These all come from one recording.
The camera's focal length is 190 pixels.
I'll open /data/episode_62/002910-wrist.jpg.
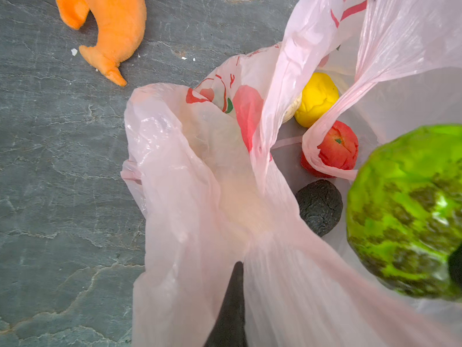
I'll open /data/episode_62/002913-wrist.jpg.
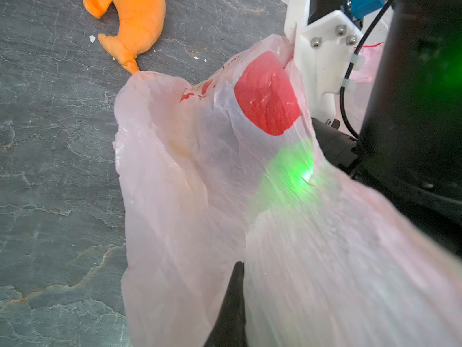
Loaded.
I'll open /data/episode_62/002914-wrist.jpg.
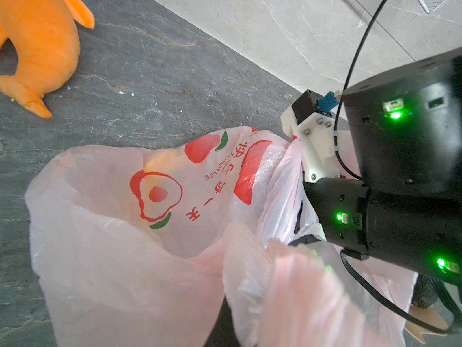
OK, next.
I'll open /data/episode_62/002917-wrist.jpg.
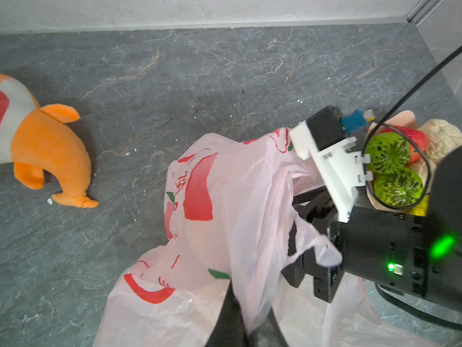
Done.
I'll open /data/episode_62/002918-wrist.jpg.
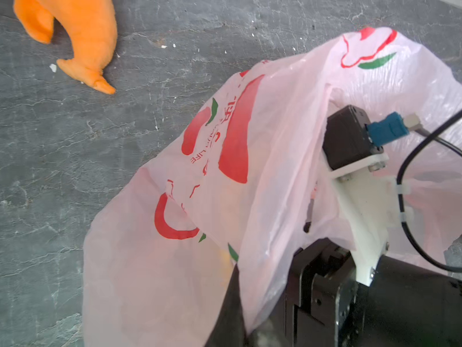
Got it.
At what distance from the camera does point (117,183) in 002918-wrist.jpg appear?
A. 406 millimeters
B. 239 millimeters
B
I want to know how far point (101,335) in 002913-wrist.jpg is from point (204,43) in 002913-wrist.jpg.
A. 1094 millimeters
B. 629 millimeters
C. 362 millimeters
C
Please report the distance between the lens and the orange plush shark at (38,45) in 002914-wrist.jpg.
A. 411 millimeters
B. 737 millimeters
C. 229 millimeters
C
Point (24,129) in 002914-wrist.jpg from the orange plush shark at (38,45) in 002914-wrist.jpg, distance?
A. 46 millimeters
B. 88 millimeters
B
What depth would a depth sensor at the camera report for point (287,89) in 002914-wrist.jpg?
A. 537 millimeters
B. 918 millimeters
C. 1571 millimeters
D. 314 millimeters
A
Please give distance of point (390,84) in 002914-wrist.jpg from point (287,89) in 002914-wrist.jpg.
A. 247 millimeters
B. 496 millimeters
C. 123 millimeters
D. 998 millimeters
B
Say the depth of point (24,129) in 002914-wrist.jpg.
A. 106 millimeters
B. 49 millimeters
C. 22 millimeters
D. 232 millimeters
D
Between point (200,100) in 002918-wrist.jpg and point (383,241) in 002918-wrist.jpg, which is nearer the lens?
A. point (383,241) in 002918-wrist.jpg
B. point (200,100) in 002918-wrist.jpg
A
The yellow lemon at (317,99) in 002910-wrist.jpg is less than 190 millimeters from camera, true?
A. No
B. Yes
A
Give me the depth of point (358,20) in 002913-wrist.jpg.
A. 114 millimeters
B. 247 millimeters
A
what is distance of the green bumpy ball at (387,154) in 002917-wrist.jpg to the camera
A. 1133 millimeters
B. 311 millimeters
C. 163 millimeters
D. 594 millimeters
B
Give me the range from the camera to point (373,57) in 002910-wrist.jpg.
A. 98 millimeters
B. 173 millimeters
A
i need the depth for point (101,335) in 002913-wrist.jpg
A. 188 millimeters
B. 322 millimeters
A
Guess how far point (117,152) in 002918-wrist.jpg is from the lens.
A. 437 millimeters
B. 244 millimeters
B
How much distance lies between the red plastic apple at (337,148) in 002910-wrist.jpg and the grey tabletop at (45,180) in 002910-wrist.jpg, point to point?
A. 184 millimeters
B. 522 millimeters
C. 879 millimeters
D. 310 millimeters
D
